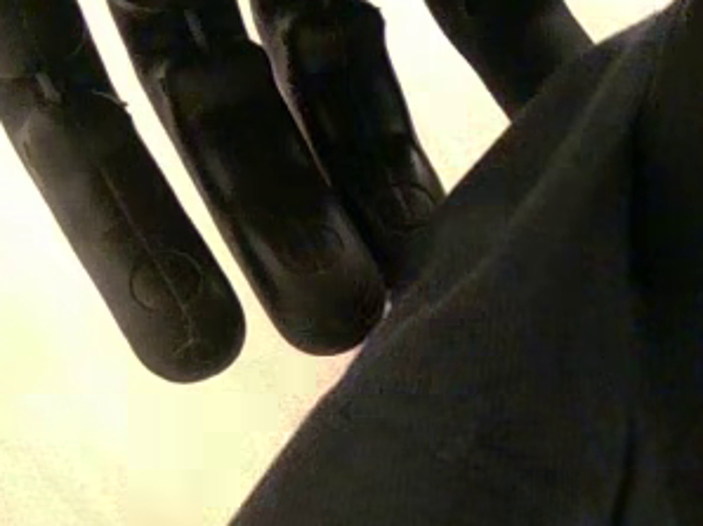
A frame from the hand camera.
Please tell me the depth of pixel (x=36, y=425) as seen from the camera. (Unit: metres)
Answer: 0.547 metres, roughly.
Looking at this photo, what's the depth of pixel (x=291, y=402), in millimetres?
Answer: About 573 millimetres from the camera.
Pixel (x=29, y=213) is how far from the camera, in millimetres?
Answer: 597 millimetres.
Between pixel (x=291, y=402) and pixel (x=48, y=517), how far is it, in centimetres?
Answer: About 15.4 centimetres.
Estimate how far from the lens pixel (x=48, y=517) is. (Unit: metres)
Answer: Somewhere near 0.526 metres.
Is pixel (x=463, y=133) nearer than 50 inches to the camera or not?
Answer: yes
